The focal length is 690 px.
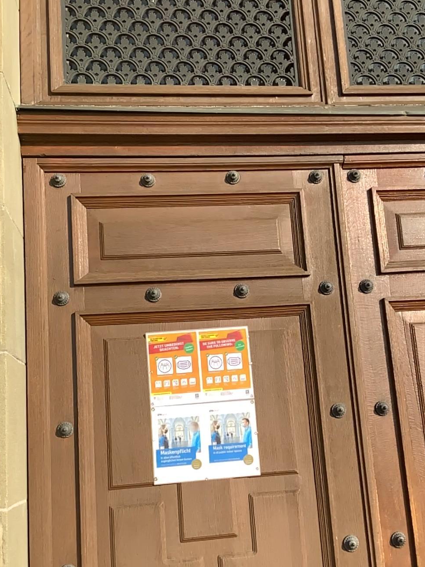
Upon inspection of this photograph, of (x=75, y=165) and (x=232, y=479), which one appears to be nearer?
(x=232, y=479)

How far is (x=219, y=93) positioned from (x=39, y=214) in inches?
36.4

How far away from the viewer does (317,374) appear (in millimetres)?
2845

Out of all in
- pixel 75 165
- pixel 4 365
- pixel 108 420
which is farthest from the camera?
pixel 75 165

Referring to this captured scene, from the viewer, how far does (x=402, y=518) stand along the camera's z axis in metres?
2.75

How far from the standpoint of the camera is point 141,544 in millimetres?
2646

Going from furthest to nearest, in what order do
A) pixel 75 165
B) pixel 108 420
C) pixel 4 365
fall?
1. pixel 75 165
2. pixel 108 420
3. pixel 4 365

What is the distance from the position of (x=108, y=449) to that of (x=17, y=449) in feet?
1.38

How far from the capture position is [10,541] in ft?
7.47

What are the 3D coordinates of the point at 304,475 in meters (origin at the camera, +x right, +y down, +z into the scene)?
(0.37, 0.78, 2.77)

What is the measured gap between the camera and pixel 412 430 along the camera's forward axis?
2.84m

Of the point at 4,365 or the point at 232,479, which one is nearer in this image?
the point at 4,365

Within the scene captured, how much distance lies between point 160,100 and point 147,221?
0.51 metres

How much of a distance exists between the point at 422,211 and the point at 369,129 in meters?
0.43

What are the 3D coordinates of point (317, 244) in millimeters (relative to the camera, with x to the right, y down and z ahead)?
(450, -169, 2959)

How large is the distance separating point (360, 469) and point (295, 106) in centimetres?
157

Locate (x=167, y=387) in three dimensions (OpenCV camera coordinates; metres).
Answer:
(-0.18, 0.42, 2.78)

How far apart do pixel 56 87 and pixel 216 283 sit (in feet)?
3.47

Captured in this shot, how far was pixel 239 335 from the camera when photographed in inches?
112

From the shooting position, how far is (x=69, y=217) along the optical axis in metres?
2.88

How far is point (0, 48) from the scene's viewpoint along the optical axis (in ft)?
8.36

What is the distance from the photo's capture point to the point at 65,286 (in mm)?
2823
